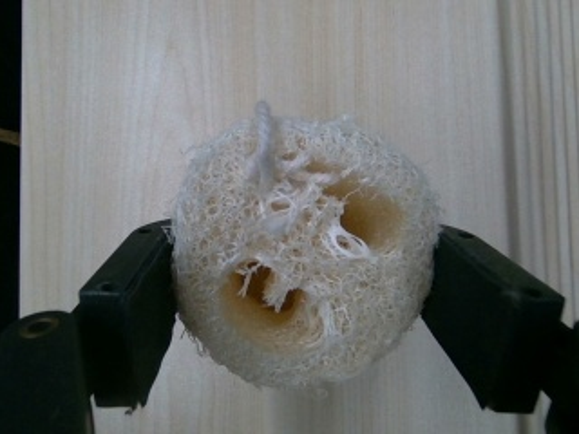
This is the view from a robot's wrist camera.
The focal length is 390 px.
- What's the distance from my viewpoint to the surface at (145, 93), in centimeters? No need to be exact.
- 17 cm
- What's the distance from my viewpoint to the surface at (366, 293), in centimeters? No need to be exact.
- 7 cm
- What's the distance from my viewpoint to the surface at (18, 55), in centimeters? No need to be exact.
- 27 cm
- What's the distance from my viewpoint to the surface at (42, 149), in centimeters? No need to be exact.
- 17 cm
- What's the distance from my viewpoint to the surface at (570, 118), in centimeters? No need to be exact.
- 17 cm
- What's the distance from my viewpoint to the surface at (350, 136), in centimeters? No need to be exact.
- 7 cm
